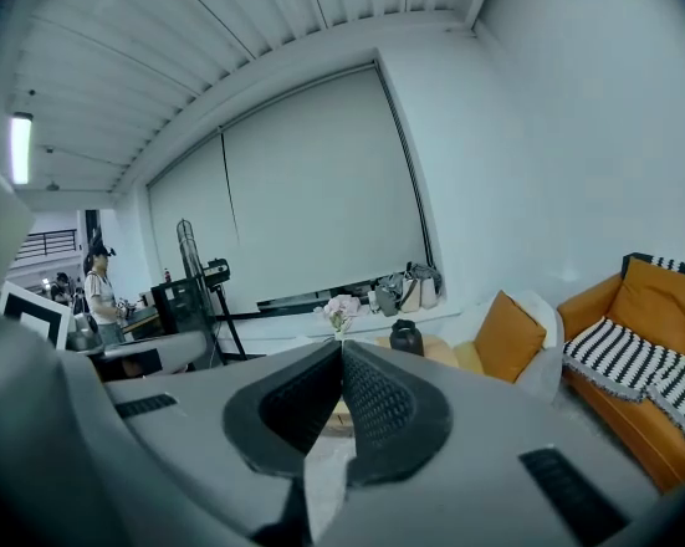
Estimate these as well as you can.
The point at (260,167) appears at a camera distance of 140.7 centimeters.
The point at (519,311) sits 67.3 centimeters from the camera.
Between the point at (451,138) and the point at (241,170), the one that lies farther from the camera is the point at (241,170).
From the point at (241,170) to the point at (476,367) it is 224.0 centimeters.
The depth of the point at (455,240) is 109.4 centimeters.
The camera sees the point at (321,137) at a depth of 127.1 centimeters.
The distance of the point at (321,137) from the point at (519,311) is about 172.1 centimeters.
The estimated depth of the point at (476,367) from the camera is 80.7 centimeters.
